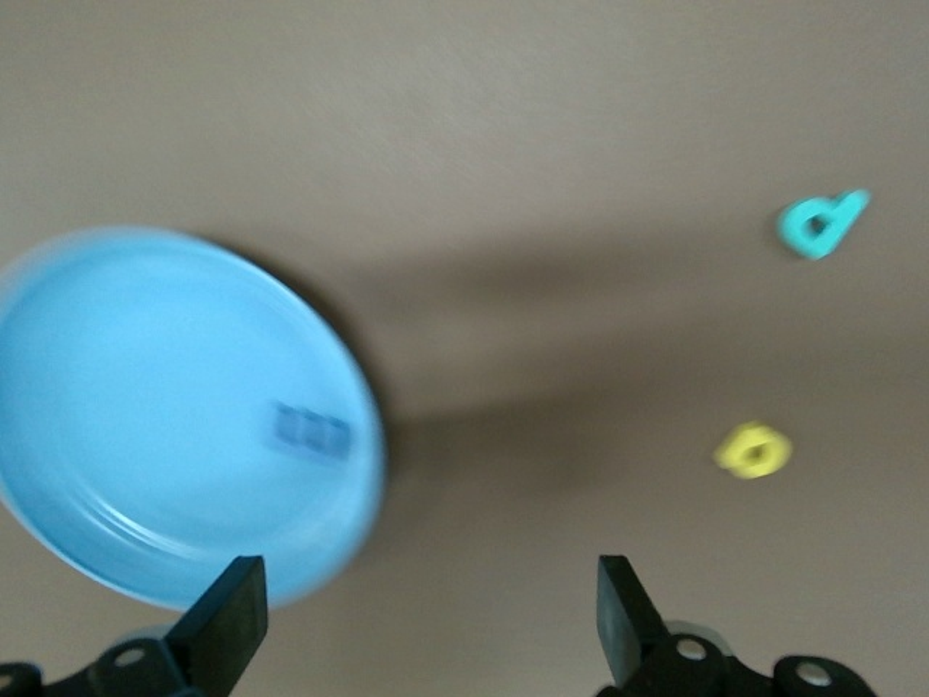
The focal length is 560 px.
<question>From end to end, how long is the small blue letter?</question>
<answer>Around 4.1 centimeters long.</answer>
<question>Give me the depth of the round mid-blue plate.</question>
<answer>About 29.5 centimeters from the camera.</answer>
